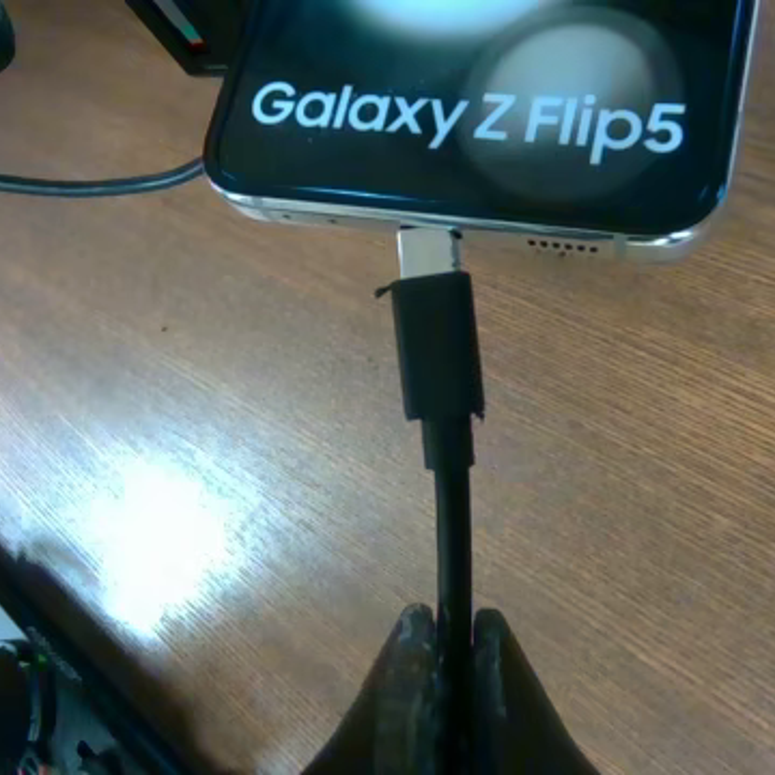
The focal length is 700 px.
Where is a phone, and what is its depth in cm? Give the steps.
Location: (481, 117)
Edge pixels: (209, 129), (739, 129)
Size in pixels = 739 − 209 = 530 px
Real size ≈ 6.9 cm
Depth = focal length × real size / size in pixels = 700 × 6.9 / 530 = 9.1 cm
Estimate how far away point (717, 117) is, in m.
0.083
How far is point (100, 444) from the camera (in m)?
0.393
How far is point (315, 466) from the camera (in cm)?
33.1
